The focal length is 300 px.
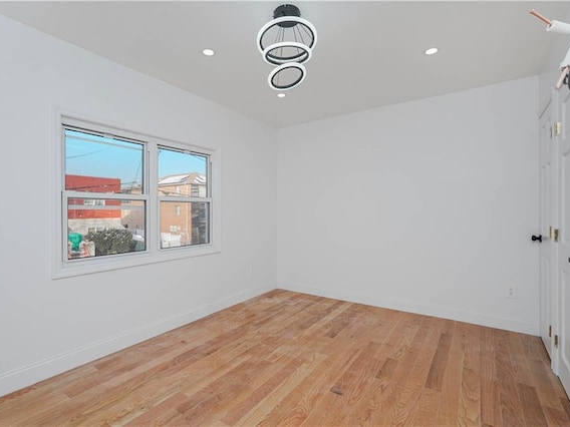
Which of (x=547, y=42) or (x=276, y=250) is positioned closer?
(x=547, y=42)

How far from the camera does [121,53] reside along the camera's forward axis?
2.55 meters

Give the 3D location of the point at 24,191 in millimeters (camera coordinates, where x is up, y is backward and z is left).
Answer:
(158, -2148, 1919)

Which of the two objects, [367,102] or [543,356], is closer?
[543,356]

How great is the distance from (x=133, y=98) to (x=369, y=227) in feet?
10.3

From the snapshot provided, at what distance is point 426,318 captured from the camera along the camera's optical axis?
3.58 metres

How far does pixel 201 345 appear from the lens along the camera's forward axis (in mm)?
2820

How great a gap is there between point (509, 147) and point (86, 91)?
163 inches

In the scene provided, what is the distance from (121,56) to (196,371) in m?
2.75

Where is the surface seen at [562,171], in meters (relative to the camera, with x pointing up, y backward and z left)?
(0.30, -2.20, -1.98)

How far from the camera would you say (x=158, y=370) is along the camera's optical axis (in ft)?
7.79

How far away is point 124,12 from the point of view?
2.04m

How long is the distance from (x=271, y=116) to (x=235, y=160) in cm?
87

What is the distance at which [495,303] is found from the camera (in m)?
3.30

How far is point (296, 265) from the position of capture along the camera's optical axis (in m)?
4.73

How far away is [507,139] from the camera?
324 cm

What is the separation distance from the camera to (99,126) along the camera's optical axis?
2647mm

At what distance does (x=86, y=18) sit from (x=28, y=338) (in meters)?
2.37

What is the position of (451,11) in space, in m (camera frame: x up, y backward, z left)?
(1.38, -2.08, -1.13)

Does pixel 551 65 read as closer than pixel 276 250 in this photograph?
Yes

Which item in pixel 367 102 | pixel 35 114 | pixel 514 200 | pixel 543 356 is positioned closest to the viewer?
pixel 35 114

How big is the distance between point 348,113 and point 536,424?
3.61 meters

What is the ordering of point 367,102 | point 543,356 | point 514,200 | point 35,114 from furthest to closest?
point 367,102
point 514,200
point 543,356
point 35,114
